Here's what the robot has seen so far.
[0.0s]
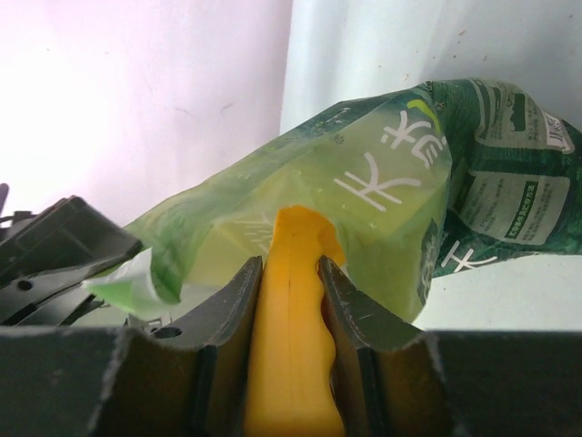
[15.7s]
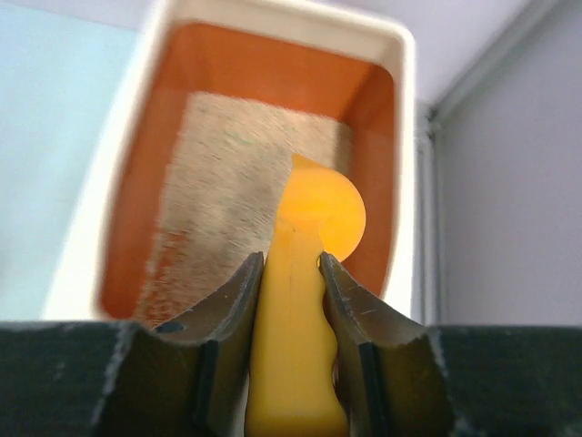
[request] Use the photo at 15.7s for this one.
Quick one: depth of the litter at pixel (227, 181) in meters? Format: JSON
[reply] {"result_m": 0.414}
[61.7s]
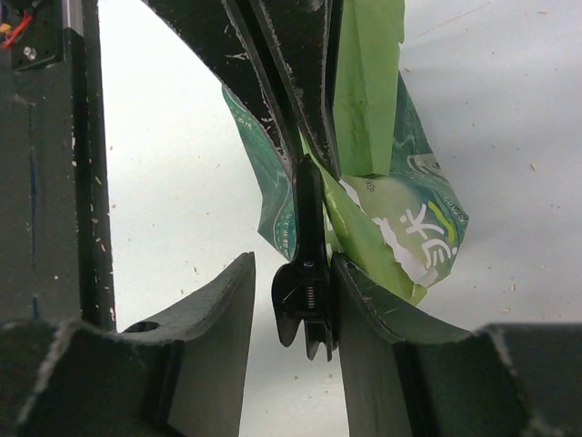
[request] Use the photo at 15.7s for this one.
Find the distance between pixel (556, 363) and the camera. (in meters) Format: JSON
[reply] {"result_m": 0.032}
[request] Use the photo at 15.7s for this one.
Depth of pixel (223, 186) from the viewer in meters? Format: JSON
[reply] {"result_m": 0.412}
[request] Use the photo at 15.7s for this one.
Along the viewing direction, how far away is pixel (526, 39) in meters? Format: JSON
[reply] {"result_m": 0.389}
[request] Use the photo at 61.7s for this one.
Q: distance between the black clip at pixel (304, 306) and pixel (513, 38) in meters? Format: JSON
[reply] {"result_m": 0.334}
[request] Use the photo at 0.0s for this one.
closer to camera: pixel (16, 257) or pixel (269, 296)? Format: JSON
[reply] {"result": "pixel (269, 296)"}
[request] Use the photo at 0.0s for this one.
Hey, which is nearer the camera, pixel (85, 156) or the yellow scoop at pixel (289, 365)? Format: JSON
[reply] {"result": "yellow scoop at pixel (289, 365)"}
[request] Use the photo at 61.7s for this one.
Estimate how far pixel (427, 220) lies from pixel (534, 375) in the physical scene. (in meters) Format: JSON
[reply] {"result_m": 0.172}
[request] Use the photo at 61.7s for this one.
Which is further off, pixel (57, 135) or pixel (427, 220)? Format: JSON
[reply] {"result": "pixel (57, 135)"}
